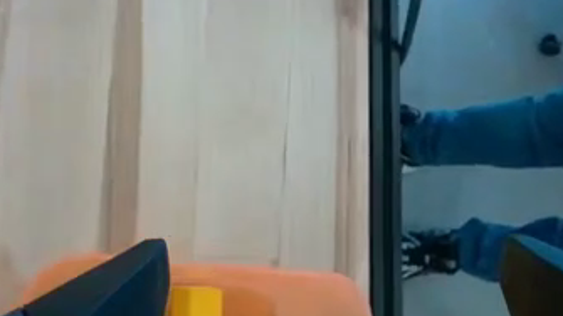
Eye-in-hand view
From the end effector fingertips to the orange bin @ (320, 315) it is 7.2 in.
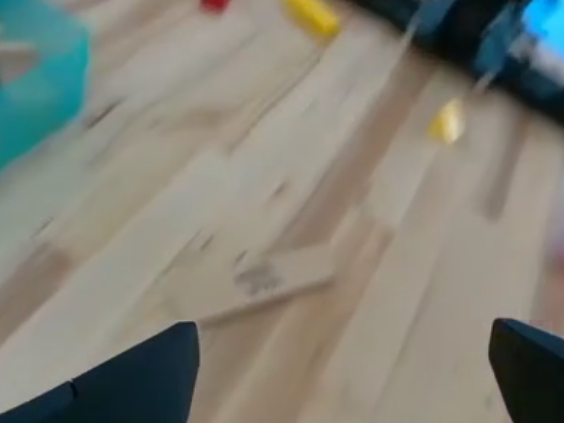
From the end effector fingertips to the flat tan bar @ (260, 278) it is 8.9 in.
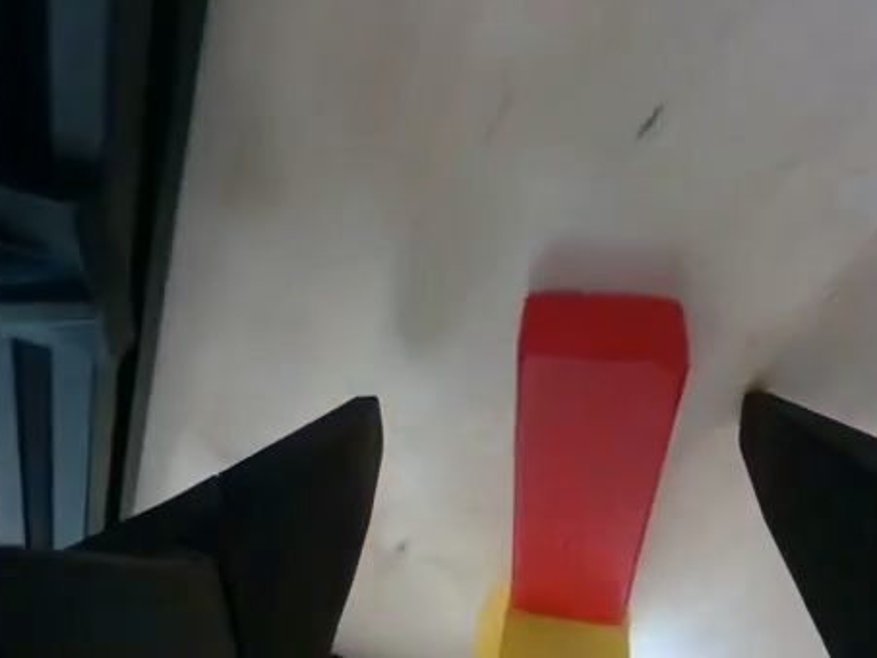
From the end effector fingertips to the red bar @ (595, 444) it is 0.4 in.
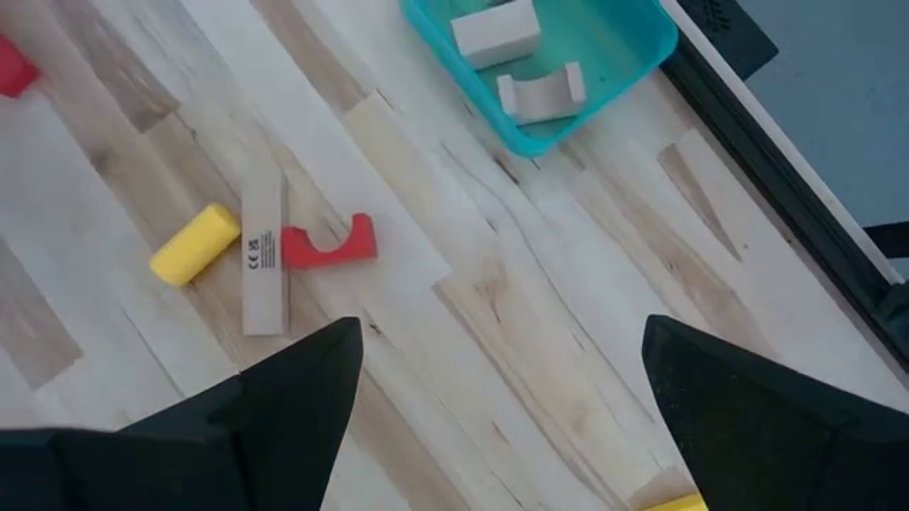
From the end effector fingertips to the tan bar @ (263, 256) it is 11.0 in.
